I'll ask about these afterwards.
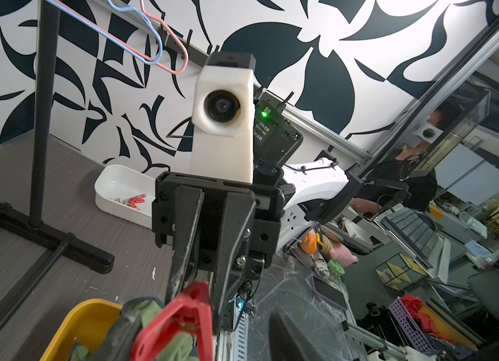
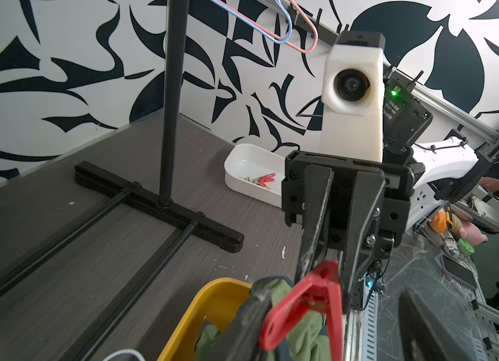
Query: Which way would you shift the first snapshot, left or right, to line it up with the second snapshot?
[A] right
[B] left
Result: A
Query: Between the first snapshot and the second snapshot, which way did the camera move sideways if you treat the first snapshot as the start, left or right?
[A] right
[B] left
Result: B
